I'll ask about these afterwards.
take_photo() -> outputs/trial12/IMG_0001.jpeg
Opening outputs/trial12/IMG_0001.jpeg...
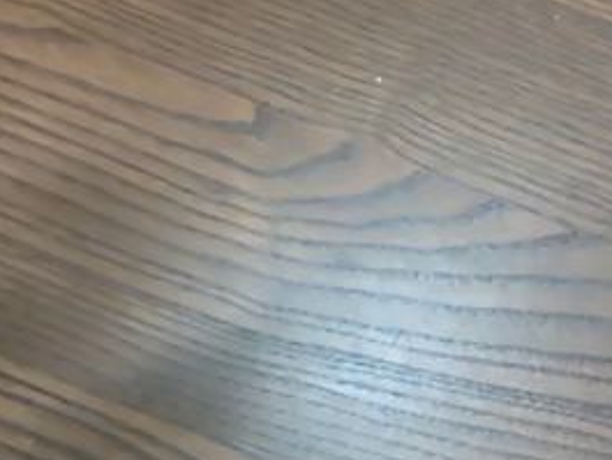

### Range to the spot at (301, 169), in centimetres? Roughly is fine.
Around 29 cm

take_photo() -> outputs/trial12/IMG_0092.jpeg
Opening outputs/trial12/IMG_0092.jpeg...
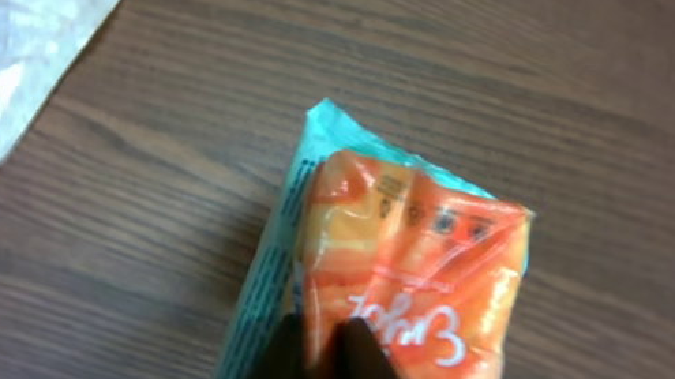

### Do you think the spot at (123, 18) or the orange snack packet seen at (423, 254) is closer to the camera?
The orange snack packet seen at (423, 254)

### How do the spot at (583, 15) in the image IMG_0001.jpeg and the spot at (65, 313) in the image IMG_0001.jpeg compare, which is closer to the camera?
The spot at (65, 313) in the image IMG_0001.jpeg

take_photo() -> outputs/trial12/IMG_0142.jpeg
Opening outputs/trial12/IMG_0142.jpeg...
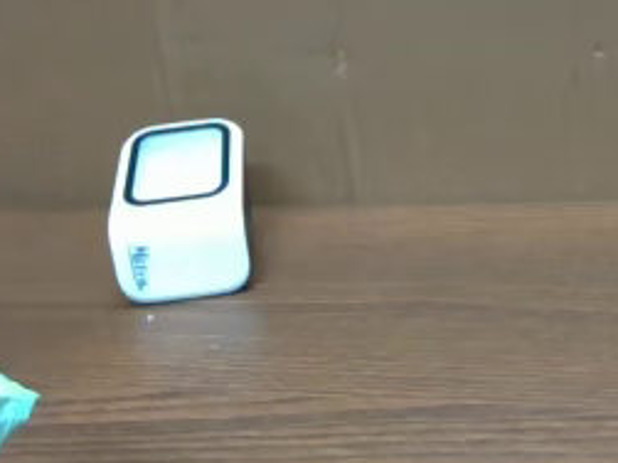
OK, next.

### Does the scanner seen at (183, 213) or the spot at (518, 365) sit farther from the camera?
The scanner seen at (183, 213)

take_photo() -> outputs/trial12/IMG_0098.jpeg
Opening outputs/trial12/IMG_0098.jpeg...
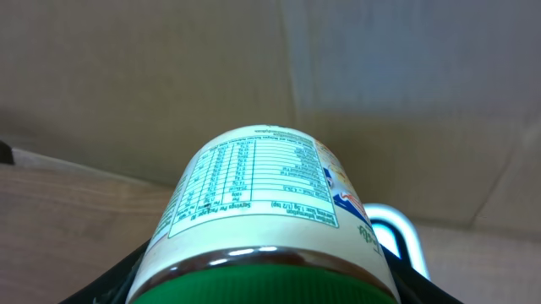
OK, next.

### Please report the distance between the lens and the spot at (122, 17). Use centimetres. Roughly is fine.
Around 19 cm

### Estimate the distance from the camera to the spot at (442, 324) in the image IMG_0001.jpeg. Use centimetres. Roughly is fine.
Around 29 cm

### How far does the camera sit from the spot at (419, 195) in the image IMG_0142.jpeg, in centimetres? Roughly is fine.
Around 65 cm

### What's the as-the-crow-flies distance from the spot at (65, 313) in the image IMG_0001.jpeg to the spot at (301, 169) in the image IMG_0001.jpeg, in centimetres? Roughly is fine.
Around 10 cm

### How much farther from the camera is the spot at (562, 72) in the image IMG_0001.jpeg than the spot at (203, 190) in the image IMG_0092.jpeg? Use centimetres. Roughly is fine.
10 cm

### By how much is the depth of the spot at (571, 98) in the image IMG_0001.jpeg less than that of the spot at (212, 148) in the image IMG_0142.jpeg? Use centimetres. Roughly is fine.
27 cm

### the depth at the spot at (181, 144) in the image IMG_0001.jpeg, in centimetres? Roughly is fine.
Around 28 cm

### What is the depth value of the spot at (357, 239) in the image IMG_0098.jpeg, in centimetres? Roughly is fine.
Around 6 cm

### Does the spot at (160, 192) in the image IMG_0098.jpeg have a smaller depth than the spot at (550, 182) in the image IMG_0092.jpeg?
Nope

